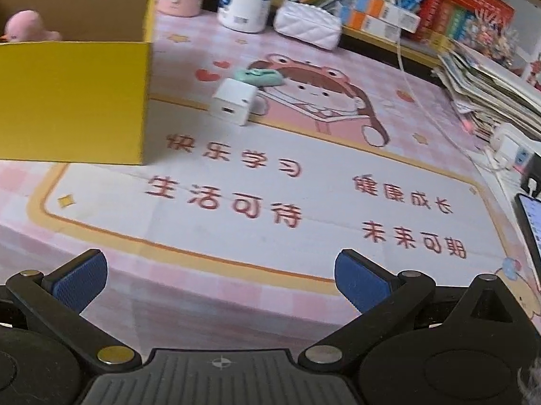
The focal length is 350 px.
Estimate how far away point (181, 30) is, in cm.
56.2
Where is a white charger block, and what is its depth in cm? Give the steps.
Position in the image: (234, 101)
Endpoints: (213, 95), (252, 109)
Size in the image = √((252 − 213)² + (109 − 95)²) = 41 px
Actual size ≈ 4.5 cm
Distance = focal length × actual size ÷ size in the image = 350 × 4.5 ÷ 41 = 38.4 cm
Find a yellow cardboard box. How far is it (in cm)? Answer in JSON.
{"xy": [28, 100], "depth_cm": 24.5}
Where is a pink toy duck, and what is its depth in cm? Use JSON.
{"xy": [26, 27], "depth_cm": 33.4}
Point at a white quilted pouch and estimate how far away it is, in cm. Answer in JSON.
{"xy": [308, 24], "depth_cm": 59.3}
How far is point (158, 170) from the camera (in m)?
0.313
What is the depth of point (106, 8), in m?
0.396
